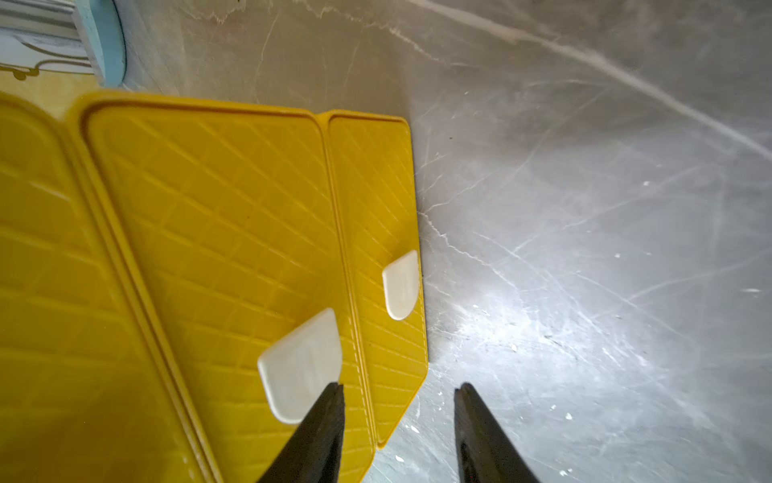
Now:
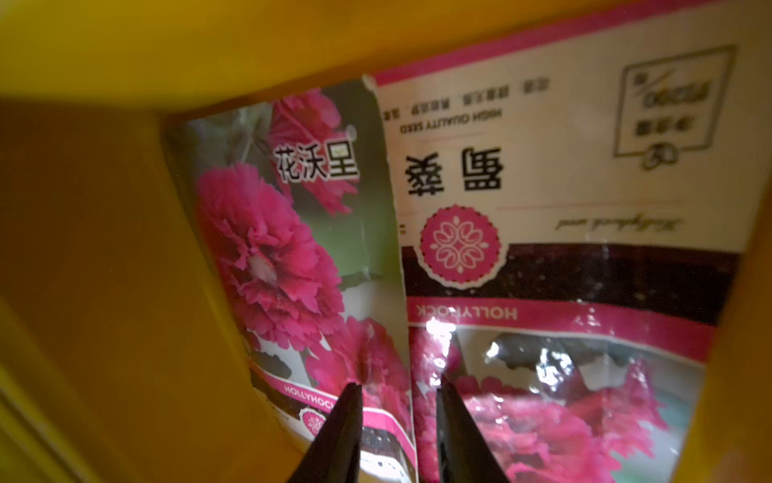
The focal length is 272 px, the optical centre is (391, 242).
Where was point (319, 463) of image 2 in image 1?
on the gripper
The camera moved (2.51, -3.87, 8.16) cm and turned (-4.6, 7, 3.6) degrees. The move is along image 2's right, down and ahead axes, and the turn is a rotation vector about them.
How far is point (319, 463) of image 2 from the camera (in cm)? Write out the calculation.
In image 1: it moves with the camera, so can't triangulate
Depth ≈ 6.1 cm
